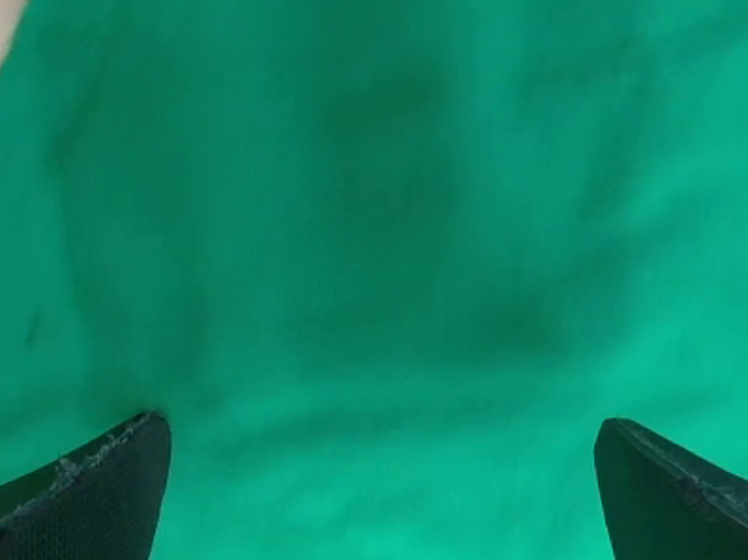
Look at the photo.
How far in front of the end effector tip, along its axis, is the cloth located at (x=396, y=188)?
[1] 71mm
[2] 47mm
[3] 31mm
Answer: 3
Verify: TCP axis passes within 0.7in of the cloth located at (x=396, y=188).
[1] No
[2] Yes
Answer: 1
